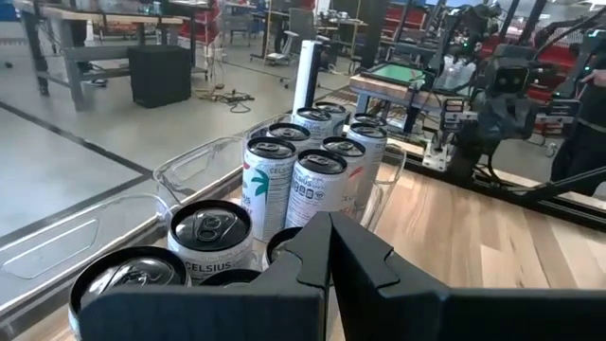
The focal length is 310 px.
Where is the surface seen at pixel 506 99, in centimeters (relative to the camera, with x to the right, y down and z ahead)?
(30.3, -11.1, 45.7)

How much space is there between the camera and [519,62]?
1.501 ft

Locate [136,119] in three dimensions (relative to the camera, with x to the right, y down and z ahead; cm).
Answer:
(-164.7, -52.9, 298.5)

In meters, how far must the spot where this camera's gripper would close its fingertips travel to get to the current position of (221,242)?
0.116

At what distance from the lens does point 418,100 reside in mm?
1624

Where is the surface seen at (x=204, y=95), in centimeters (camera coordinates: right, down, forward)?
(-125.5, -97.7, 380.3)

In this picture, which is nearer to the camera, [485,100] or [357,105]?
[485,100]

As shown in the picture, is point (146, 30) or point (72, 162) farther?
point (146, 30)

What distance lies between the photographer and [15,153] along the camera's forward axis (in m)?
2.165

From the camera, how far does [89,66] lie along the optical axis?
3110 millimetres

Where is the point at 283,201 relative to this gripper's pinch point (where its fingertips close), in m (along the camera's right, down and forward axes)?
(-0.035, 0.013, 0.250)

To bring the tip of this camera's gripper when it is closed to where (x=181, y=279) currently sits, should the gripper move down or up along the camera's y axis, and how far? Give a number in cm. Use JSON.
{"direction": "down", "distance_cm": 4.0}

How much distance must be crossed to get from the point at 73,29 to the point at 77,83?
488mm

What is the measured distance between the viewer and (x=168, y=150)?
254.4 cm

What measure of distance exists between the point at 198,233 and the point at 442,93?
1.698m

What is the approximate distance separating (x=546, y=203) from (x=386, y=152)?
1.137ft

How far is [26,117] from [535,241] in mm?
3621

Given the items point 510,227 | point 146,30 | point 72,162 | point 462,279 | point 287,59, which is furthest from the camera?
point 287,59

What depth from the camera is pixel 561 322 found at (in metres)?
0.036

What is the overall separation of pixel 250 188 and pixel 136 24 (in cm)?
378.7

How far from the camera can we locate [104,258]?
0.568 feet

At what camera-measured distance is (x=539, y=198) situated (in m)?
0.629

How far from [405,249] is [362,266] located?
436 millimetres

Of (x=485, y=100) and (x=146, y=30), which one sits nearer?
(x=485, y=100)

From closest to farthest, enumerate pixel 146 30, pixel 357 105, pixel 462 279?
1. pixel 462 279
2. pixel 357 105
3. pixel 146 30

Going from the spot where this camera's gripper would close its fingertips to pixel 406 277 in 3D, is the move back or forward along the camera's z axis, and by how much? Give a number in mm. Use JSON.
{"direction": "back", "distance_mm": 48}

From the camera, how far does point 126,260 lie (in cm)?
17.5
